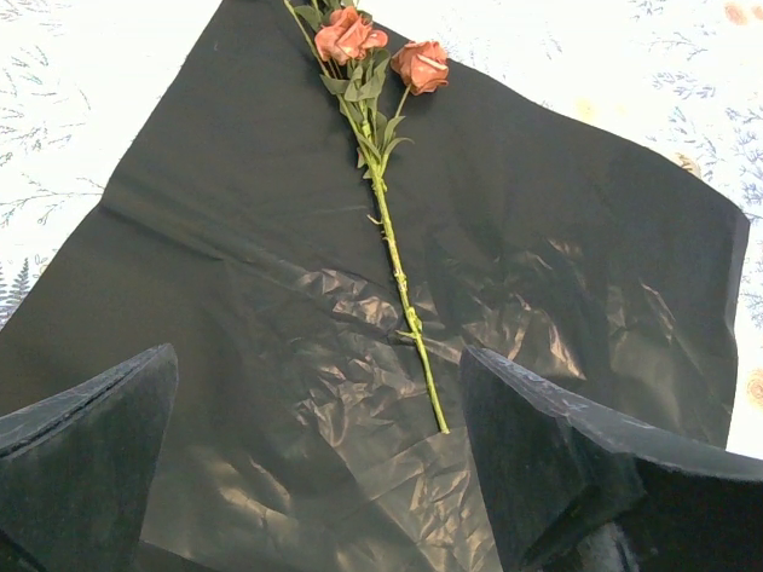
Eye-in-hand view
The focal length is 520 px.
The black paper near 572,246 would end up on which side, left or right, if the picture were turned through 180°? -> left
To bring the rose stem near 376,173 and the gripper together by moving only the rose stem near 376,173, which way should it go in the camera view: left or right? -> left
